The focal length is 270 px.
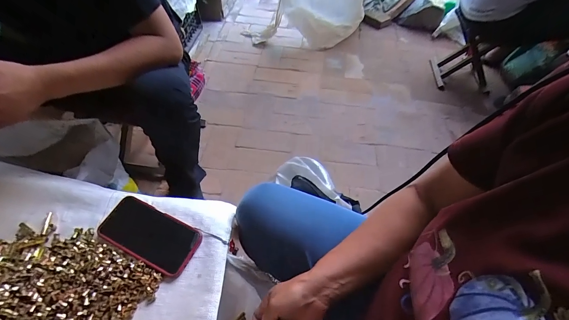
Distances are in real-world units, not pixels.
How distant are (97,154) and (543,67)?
1.65 metres

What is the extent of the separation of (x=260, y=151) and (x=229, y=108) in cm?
27.6

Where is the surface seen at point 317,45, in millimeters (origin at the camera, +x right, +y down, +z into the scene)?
(186, -647, 1550)

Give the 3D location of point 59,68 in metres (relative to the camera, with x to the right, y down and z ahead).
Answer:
(-0.379, -0.154, 0.463)

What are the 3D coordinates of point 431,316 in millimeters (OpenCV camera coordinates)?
(120, 128, 225)

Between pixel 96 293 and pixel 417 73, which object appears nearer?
pixel 96 293

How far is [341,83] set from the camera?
138.7 cm

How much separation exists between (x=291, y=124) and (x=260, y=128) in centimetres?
13.9

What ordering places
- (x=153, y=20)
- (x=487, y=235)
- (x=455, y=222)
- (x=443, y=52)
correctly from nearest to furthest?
(x=487, y=235) < (x=455, y=222) < (x=153, y=20) < (x=443, y=52)

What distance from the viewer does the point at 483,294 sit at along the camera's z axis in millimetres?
195

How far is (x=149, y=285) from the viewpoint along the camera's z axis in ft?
1.36

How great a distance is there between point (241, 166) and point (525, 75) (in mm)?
1279

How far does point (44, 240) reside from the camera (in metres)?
0.44

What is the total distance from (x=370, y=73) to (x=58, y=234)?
140.2cm

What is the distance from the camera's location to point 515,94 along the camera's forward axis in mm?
950

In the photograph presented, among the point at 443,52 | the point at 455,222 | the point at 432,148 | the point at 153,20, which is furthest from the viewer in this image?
the point at 443,52

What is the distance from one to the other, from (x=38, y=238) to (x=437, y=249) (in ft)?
1.86

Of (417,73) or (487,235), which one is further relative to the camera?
(417,73)

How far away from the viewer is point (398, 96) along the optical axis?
131.0 centimetres

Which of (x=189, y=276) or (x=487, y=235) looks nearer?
(x=487, y=235)

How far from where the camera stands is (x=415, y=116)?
1.24m

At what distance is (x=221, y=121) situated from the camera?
117.2 centimetres

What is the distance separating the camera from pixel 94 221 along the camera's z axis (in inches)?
18.37
